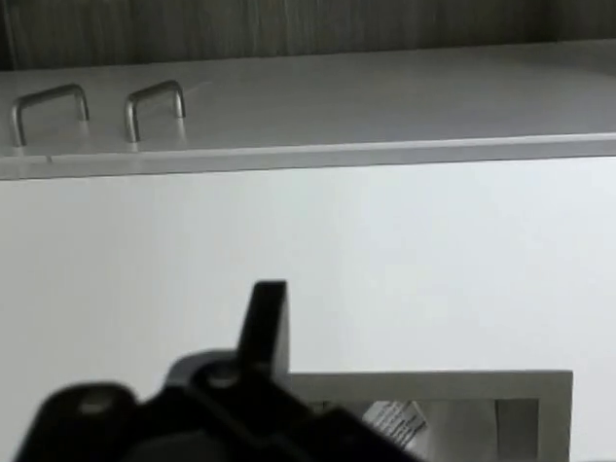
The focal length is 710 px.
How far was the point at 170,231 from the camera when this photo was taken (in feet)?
1.274

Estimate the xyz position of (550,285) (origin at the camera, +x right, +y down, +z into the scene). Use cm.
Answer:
(12.9, 2.9, 37.4)

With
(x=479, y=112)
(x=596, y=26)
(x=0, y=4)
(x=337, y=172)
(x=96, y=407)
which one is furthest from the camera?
(x=0, y=4)

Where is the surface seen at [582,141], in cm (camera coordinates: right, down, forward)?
(14.4, -4.7, 36.8)

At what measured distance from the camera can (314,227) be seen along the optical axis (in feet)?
1.244

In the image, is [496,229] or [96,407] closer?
[96,407]

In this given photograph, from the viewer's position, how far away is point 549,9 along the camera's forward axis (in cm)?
100.6

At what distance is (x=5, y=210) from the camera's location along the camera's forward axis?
1.296ft

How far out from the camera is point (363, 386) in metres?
0.403

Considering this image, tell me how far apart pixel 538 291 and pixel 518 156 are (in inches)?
2.92

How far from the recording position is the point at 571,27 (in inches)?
39.70

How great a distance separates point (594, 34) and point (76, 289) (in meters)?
0.867

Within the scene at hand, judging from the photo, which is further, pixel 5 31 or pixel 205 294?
pixel 5 31

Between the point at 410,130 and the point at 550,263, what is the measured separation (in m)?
0.111

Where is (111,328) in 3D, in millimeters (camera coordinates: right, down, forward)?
(-111, 55, 412)

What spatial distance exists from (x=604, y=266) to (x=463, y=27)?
736 millimetres

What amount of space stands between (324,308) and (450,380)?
0.082 metres

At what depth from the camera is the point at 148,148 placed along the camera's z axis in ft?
1.354

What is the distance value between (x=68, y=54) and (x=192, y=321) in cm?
85.5

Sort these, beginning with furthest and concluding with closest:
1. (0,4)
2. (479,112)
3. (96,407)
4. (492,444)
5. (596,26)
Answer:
(0,4)
(596,26)
(479,112)
(492,444)
(96,407)

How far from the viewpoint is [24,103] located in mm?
468

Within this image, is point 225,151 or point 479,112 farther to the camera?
point 479,112

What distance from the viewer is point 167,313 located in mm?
405
